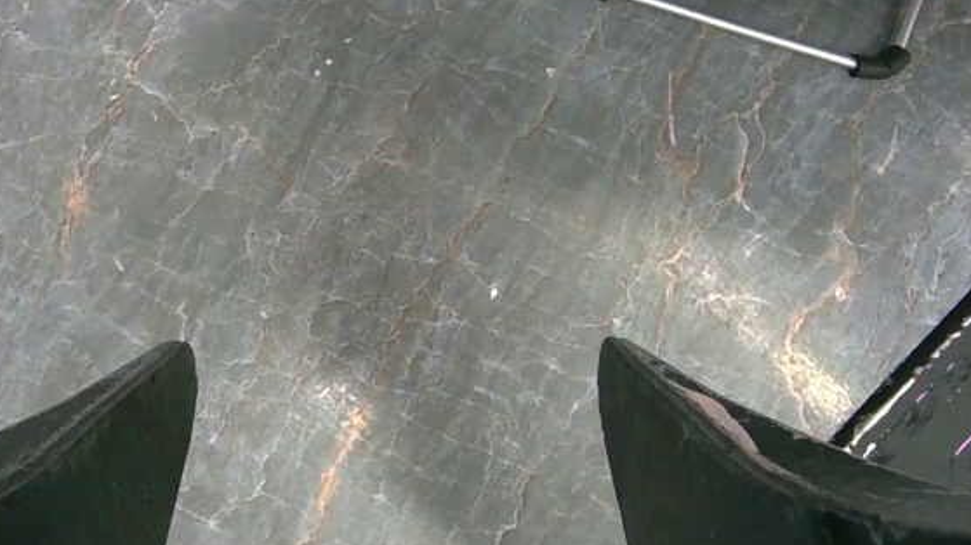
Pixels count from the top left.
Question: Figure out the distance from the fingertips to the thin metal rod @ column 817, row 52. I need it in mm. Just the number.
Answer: 303

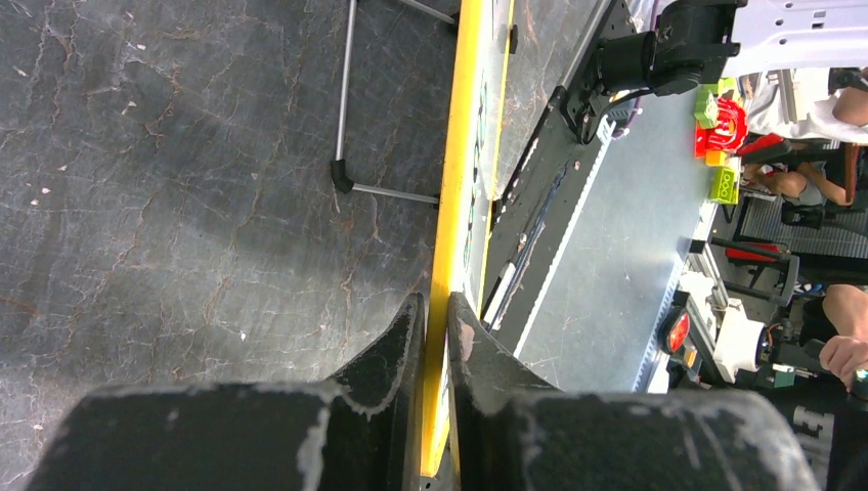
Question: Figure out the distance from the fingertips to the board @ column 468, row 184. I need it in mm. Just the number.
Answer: 41

